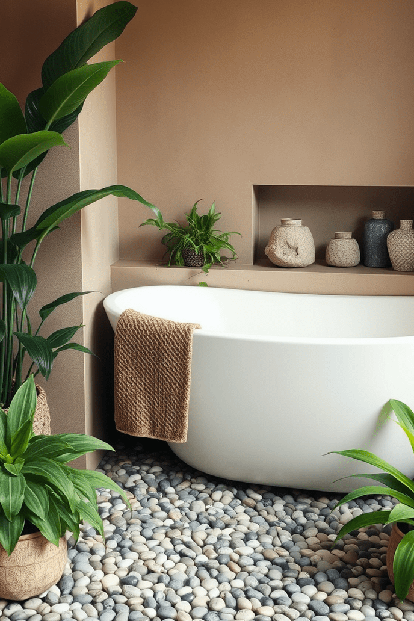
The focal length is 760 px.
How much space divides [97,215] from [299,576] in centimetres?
160

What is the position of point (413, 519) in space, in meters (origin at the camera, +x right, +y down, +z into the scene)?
(0.59, 0.60, 2.16)

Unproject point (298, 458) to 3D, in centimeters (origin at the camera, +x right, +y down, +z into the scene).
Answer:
(32, 51, 261)

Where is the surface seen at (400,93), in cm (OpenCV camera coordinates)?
(82, -92, 316)

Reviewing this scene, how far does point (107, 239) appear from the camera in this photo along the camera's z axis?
323cm

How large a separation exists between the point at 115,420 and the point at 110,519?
0.39 meters

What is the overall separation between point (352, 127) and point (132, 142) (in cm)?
98

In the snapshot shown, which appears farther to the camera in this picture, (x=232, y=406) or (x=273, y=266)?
(x=273, y=266)

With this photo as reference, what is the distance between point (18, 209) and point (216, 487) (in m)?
1.23

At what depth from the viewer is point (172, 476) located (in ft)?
9.51

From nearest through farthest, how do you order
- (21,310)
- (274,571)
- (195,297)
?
(274,571) → (21,310) → (195,297)

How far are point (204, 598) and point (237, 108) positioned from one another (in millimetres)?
2056

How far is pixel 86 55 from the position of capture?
2.40 m

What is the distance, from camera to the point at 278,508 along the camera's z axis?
263 cm

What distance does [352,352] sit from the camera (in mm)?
2402

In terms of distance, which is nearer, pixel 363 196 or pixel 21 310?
pixel 21 310

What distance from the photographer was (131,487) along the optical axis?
282 centimetres

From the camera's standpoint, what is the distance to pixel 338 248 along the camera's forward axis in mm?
3289

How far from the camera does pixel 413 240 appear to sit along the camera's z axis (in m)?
3.18

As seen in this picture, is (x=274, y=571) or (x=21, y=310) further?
(x=21, y=310)

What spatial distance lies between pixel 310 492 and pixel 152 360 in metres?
0.75

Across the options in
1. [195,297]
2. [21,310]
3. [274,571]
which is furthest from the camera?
[195,297]

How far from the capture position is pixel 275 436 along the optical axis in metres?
2.59
